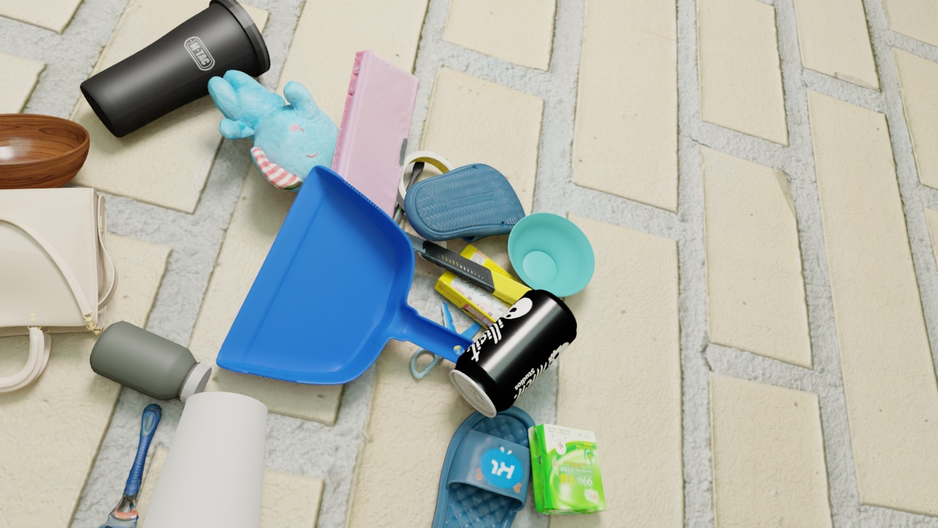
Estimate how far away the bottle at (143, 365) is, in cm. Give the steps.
Edges: (96, 341), (204, 388)
Actual size across the line of sight ≈ 12.3 cm
Size in the image = √((204 - 96)² + (388 - 341)²) = 118 px
Focal length ≈ 670 px
Distance from the camera = focal length · actual size / size in the image = 670 · 12.3 / 118 = 69.8 cm
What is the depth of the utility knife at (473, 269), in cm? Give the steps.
Edges: (404, 233), (525, 293)
Actual size across the line of sight ≈ 16.8 cm
Size in the image = √((525 - 404)² + (293 - 233)²) = 135 px
Distance from the camera = focal length · actual size / size in the image = 670 · 16.8 / 135 = 83.4 cm
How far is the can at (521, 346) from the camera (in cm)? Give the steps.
Edges: (465, 400), (564, 302)
Actual size across the line of sight ≈ 16.1 cm
Size in the image = √((564 - 465)² + (400 - 302)²) = 139 px
Distance from the camera = focal length · actual size / size in the image = 670 · 16.1 / 139 = 77.6 cm
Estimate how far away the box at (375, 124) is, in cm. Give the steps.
Edges: (360, 51), (391, 216)
Actual size across the line of sight ≈ 21.0 cm
Size in the image = √((391 - 360)² + (216 - 51)²) = 168 px
Distance from the camera = focal length · actual size / size in the image = 670 · 21.0 / 168 = 83.8 cm
